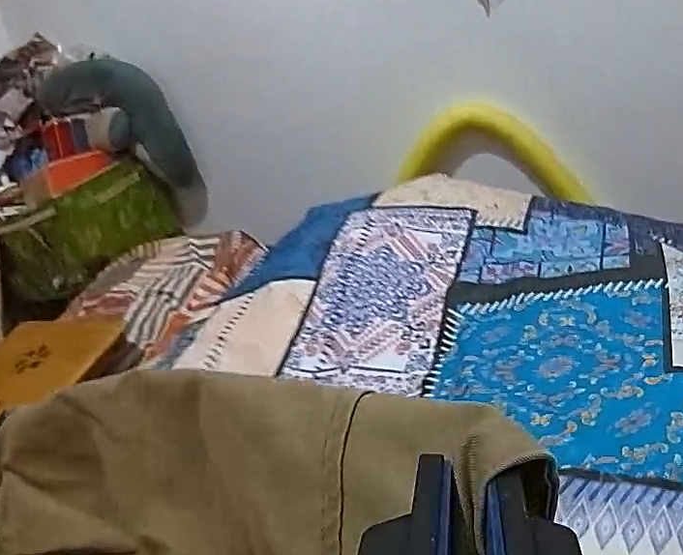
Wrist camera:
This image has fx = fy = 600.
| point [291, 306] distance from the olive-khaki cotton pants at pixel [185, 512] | 0.558 metres |
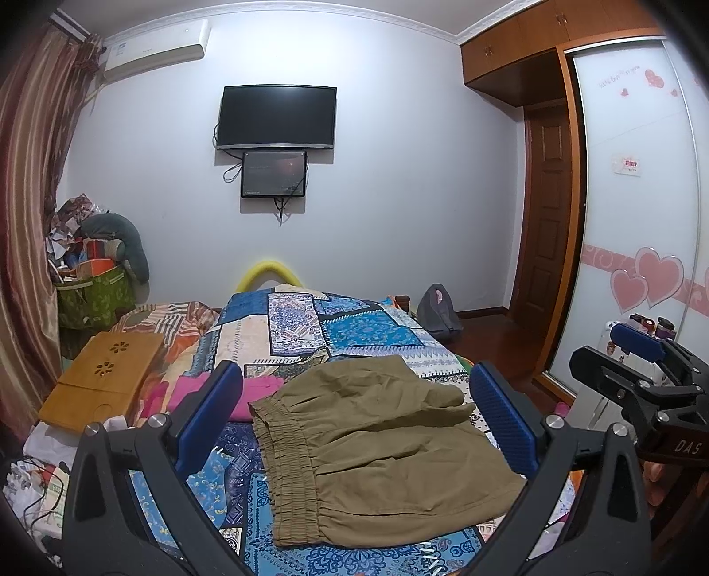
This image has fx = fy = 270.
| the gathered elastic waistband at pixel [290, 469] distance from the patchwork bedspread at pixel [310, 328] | 0.573 metres |
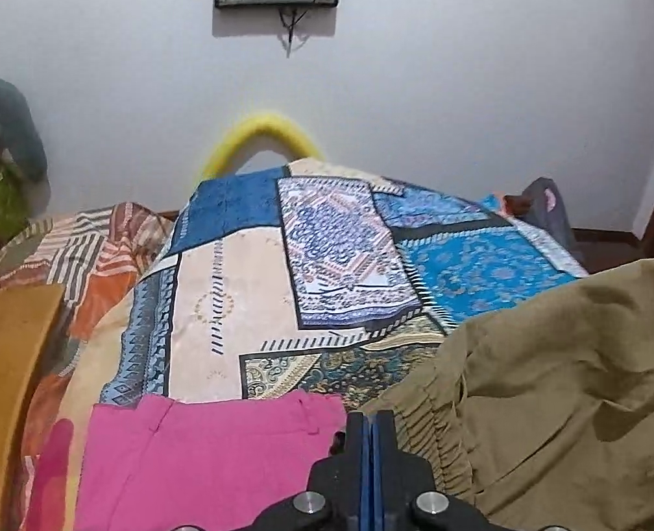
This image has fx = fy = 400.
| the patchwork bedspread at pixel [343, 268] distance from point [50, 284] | 0.538 metres |
